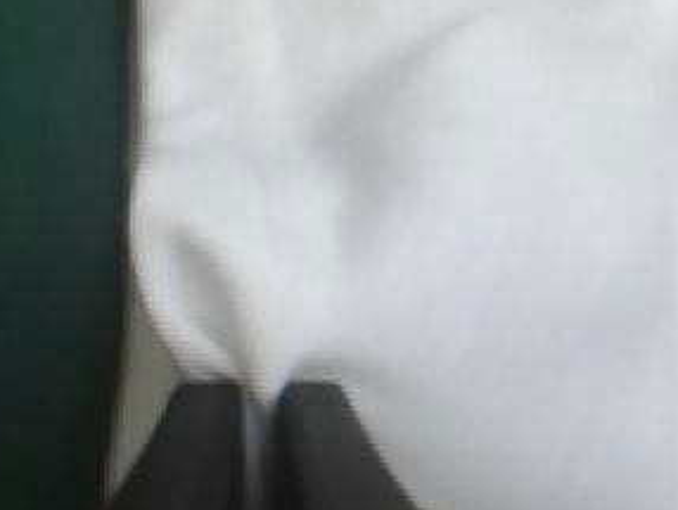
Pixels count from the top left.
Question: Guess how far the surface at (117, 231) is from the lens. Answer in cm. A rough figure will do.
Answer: 20 cm

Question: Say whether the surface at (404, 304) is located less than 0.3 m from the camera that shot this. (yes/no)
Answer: Yes

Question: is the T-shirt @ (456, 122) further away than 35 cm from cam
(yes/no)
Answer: No

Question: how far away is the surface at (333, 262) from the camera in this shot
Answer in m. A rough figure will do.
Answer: 0.15 m

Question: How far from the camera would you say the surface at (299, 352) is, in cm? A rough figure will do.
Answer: 14 cm

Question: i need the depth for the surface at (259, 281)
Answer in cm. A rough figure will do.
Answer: 14 cm

